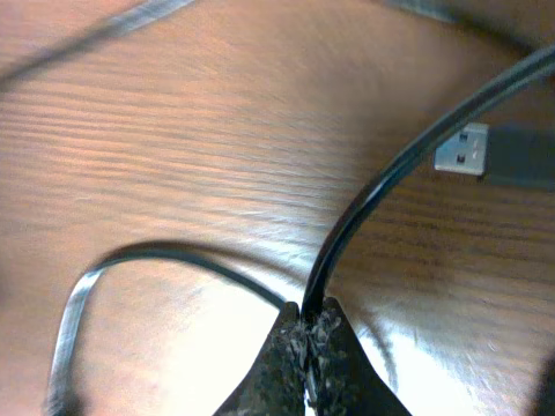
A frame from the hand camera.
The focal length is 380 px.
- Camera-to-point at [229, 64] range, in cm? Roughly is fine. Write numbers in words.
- twelve centimetres
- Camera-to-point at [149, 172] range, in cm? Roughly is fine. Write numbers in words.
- fourteen centimetres
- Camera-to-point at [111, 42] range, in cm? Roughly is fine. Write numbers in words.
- fourteen centimetres
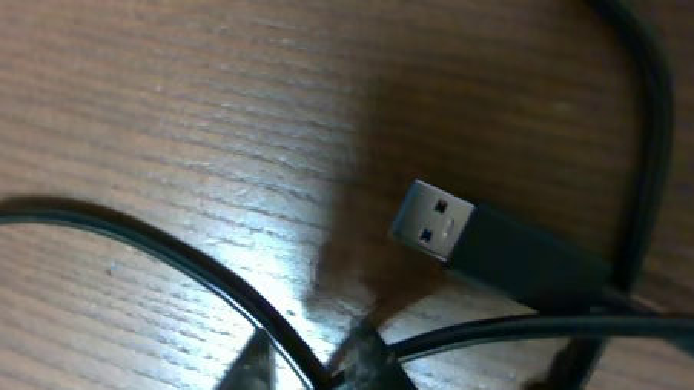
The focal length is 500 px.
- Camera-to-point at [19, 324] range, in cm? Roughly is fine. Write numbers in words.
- twelve centimetres
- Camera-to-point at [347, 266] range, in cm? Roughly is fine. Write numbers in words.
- eleven centimetres
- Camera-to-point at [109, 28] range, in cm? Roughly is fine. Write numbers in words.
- eleven centimetres
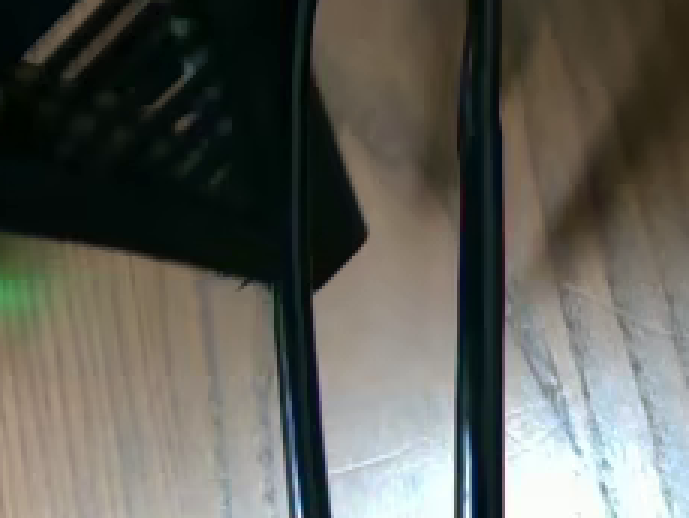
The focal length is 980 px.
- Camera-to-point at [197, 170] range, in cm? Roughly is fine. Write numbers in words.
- thirteen centimetres
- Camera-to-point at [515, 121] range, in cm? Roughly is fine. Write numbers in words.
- nineteen centimetres
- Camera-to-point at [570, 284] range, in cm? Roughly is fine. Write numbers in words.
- seventeen centimetres
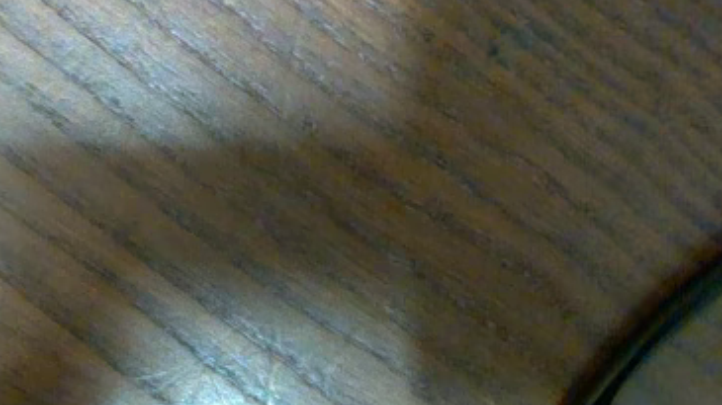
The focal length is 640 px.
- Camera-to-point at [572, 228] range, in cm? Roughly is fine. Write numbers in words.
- nine centimetres
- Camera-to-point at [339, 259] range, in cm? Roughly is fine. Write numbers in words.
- nine centimetres
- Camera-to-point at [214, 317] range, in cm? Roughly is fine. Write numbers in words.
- nine centimetres
